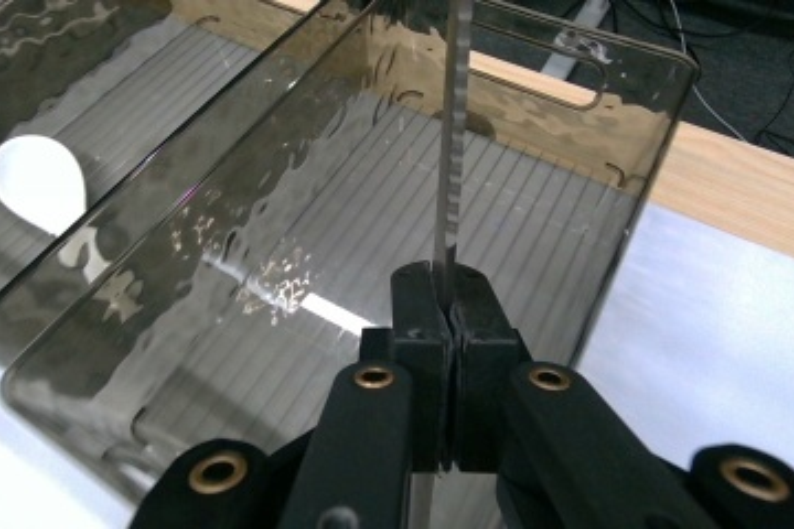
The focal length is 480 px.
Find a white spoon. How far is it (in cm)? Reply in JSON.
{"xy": [38, 184], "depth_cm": 26.2}
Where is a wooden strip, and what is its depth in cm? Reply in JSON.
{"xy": [757, 199], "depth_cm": 27.8}
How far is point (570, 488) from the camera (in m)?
0.053
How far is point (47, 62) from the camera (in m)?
0.290
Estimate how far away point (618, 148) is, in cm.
26.4
